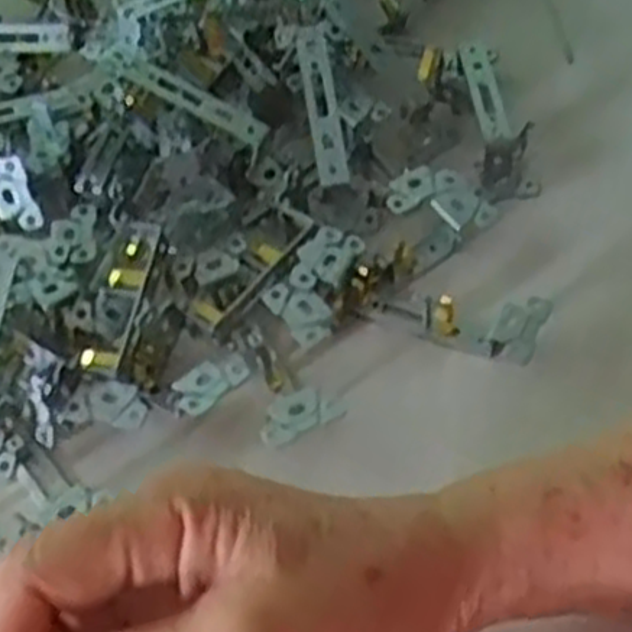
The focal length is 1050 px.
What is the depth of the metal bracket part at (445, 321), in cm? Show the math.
Endpoints: (348, 295), (540, 332)
Physical span ≈ 8.2 cm
Span in pixels = √((540 - 348)² + (332 - 295)²) = 196 px
Depth = focal length · physical span / span in pixels = 1050 · 8.2 / 196 = 43.9 cm
